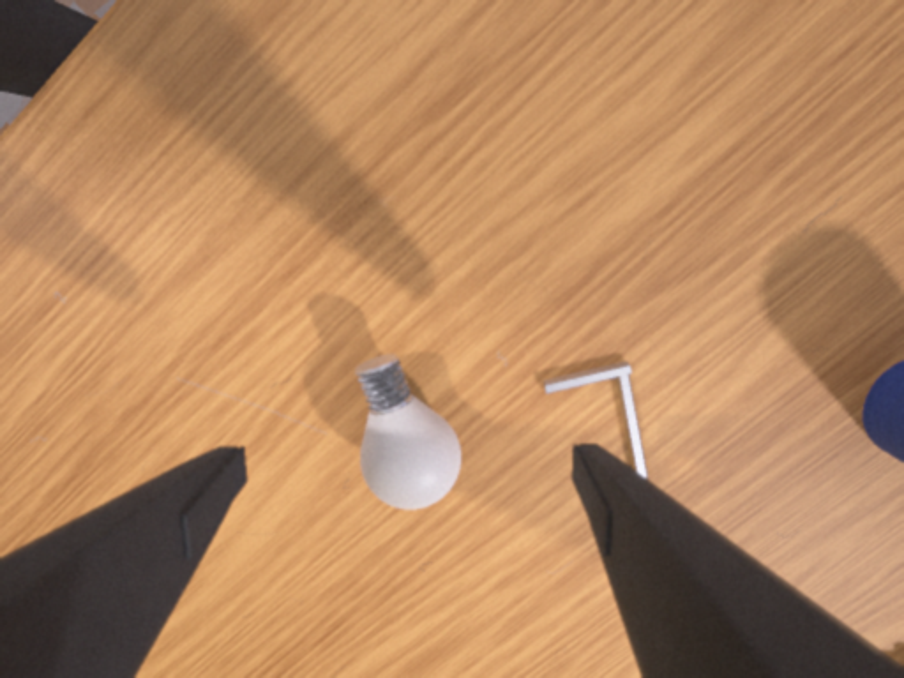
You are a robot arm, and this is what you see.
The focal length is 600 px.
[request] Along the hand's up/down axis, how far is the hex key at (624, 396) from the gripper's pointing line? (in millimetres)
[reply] 3 up
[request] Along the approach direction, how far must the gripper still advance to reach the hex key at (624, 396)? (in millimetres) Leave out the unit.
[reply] 37
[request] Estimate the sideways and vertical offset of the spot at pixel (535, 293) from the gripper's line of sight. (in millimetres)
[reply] 32 right / 32 up
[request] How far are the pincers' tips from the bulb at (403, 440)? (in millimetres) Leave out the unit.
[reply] 17
